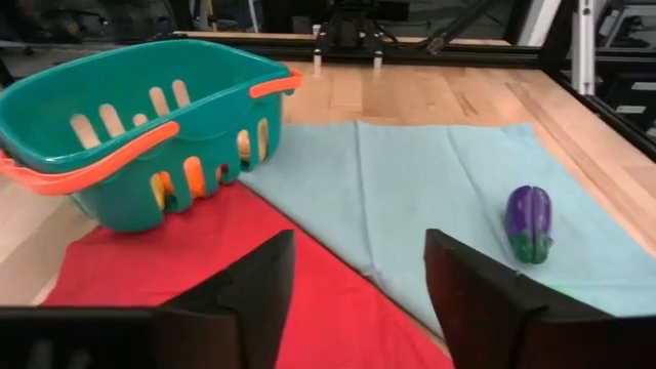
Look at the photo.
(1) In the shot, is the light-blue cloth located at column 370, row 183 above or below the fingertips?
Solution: above
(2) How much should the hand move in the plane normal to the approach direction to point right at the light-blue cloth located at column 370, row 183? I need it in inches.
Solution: 1.1 in to the right, 2.0 in down
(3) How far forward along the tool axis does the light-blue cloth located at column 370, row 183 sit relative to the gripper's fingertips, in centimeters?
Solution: 21.0 cm
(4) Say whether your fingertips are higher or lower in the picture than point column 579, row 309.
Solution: higher
